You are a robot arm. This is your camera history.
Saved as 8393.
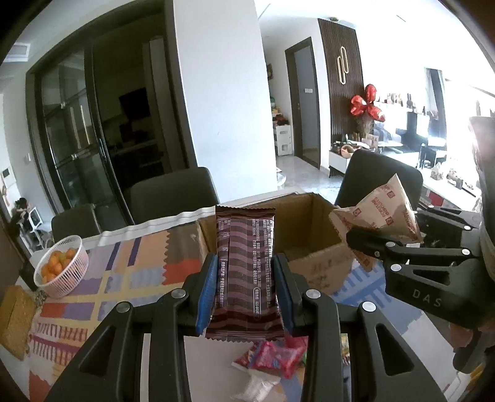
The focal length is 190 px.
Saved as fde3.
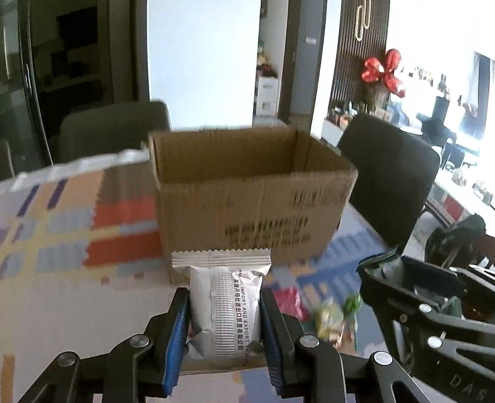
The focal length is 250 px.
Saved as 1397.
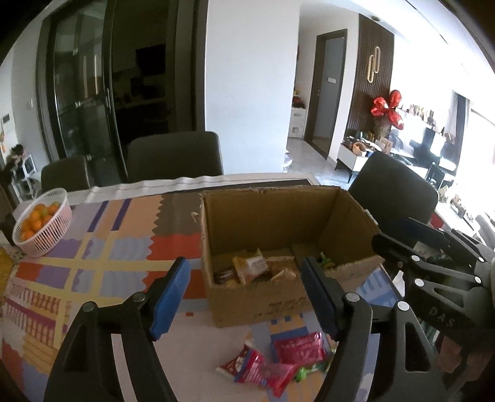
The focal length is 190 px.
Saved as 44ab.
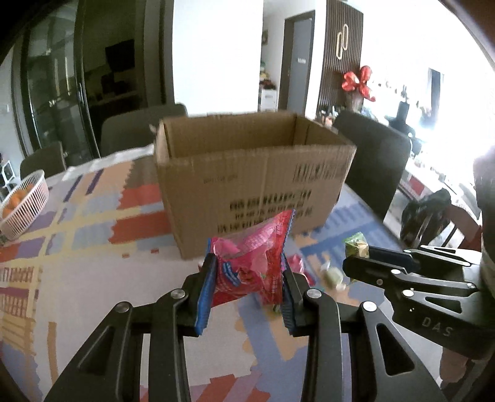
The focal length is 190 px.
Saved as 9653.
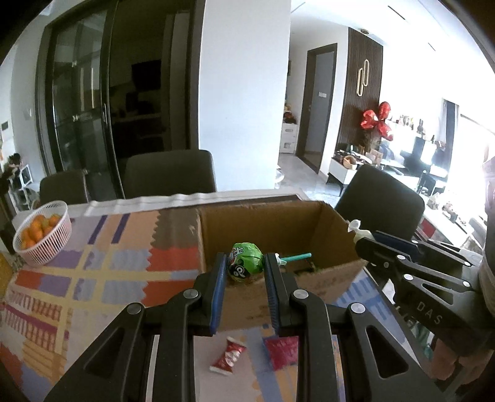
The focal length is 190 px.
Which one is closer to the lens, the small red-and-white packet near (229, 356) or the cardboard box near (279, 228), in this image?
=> small red-and-white packet
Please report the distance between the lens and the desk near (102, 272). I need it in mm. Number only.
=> 324
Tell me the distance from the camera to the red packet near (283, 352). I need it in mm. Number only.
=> 225
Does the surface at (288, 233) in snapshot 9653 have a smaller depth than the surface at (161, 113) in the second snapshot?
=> yes
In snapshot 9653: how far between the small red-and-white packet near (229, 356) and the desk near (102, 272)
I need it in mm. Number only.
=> 326
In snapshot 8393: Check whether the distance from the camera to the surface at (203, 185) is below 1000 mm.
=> yes
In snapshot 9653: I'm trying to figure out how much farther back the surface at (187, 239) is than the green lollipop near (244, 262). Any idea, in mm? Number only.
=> 327
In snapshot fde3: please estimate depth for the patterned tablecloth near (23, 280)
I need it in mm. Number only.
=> 252
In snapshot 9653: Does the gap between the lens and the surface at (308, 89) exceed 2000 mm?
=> yes
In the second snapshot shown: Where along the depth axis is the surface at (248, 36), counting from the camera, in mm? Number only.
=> 1180
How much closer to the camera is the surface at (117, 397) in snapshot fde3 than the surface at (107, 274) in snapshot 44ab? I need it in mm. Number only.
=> 171
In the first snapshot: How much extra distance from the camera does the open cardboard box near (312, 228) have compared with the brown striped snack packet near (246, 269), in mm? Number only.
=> 277
